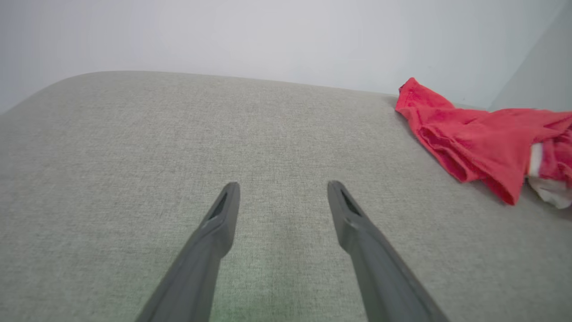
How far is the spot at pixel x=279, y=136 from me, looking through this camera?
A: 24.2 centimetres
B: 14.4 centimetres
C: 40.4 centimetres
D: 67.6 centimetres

A

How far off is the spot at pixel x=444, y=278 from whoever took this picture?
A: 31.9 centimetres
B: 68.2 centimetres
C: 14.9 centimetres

C

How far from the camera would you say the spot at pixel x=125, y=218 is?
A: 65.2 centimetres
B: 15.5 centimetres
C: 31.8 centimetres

B

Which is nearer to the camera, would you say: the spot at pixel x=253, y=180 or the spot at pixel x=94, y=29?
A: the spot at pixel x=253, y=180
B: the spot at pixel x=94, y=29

A

